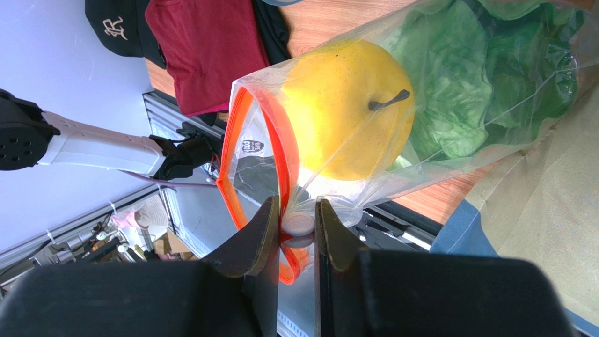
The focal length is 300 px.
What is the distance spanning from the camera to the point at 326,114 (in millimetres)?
143

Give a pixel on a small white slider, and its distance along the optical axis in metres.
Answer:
(298, 223), 0.127 metres

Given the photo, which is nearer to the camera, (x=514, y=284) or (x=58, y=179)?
(x=514, y=284)

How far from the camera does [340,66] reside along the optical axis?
6.00 inches

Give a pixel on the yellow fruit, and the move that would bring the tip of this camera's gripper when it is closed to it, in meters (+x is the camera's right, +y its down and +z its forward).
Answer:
(347, 109), offset (0.026, -0.045, -0.002)

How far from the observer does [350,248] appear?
0.270 feet

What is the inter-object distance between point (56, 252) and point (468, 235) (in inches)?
40.33

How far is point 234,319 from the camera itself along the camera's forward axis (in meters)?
0.053

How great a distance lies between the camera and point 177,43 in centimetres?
53.8

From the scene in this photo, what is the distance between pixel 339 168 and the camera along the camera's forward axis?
15.0cm

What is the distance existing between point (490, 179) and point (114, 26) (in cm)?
71.4

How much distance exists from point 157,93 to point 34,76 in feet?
0.838

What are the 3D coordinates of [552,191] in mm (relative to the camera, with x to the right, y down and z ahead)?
(169, 16, 196)

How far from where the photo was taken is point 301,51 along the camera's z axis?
1.356 feet

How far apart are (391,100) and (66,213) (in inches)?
38.76

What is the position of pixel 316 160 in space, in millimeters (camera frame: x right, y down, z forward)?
(10, -3, 144)

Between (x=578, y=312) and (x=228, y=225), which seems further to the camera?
(x=228, y=225)

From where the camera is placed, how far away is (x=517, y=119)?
204 millimetres

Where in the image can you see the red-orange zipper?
[233,132]

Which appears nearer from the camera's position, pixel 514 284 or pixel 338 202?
pixel 514 284
